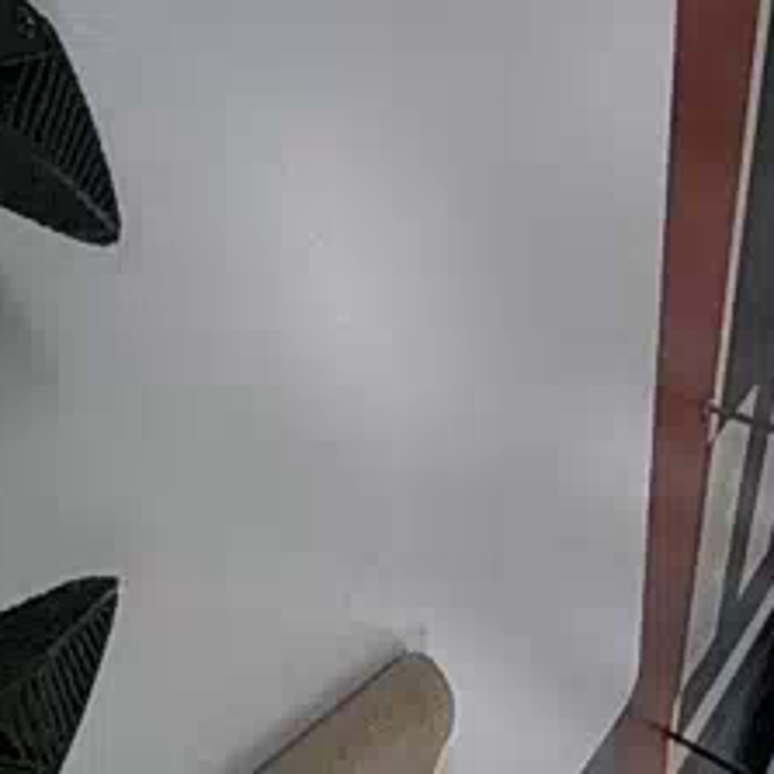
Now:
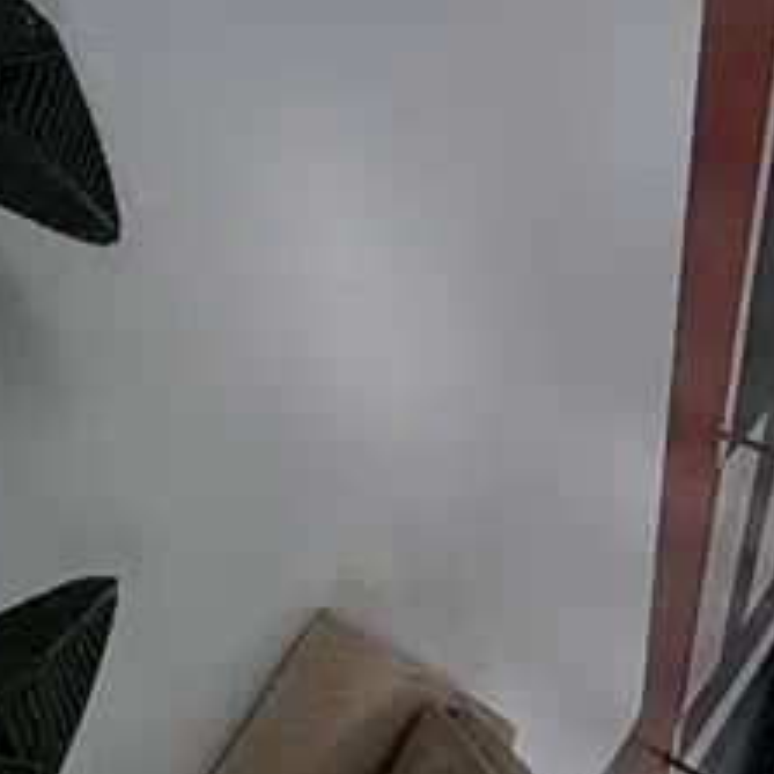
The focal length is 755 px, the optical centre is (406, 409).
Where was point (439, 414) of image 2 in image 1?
[417, 376]
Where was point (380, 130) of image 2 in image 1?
[342, 71]
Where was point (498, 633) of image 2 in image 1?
[488, 603]
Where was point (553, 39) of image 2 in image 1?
out of view
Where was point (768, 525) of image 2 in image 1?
[761, 498]
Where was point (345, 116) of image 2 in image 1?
[304, 55]
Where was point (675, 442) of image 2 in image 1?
[665, 418]
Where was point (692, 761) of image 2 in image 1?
[691, 734]
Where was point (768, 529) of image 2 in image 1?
[761, 501]
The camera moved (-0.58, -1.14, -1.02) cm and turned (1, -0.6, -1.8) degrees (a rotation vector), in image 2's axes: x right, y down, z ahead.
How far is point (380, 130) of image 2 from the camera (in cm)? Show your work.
Same point in image 1: (342, 71)
Lens distortion: small
Without the rotation = (342, 71) rotated by (-1, 0.6, 1.8) degrees = (361, 85)
Disparity in y = 85 - 130 = -45 px
Pixels from centre = 85 - 409 = -324 px
Depth = (focal length · move down - pixels from centre · move ahead) / disparity = (755 · (-1.14) - (-324) · (-1.02)) / (-45) = (-860.7 - 330.48) / (-45) = -1191.18 / (-45) = 26.5 cm
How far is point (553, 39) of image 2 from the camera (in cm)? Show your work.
Same point in image 1: out of view, so can't triangulate
Depth by eye ≈ 31.6 cm
